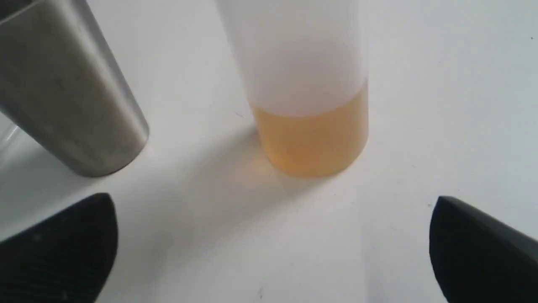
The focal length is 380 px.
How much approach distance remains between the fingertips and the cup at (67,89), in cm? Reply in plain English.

The forward offset of the cup at (67,89) from the gripper's fingertips along the approach axis is 8.6 cm.

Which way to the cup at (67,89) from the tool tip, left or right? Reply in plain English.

Measured against the claw, the cup at (67,89) lies left.

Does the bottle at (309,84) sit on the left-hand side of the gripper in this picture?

no

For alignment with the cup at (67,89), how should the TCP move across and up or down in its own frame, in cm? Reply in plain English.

To center the cup at (67,89) on the tool axis, the gripper moves 10.6 cm left and 2.4 cm up.

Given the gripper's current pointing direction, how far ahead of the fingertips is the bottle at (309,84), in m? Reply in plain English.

The gripper's remaining advance to be level with the bottle at (309,84) is 0.057 m.

